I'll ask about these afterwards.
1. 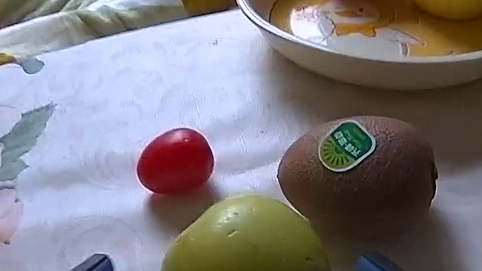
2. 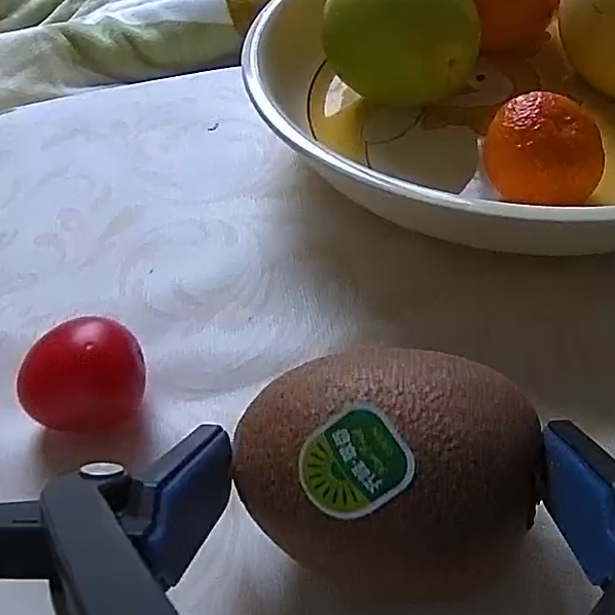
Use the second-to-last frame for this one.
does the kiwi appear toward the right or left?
right
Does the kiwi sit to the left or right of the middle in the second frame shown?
right
